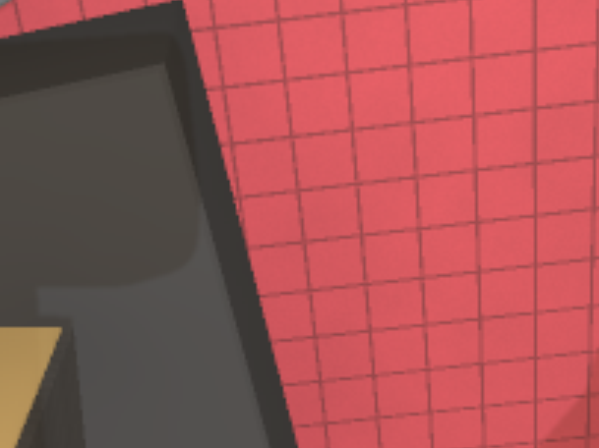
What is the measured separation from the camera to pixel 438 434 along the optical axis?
0.623 feet

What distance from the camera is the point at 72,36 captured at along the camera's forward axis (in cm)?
13.1

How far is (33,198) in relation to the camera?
11.7 cm

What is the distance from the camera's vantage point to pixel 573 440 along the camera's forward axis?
7.59 inches
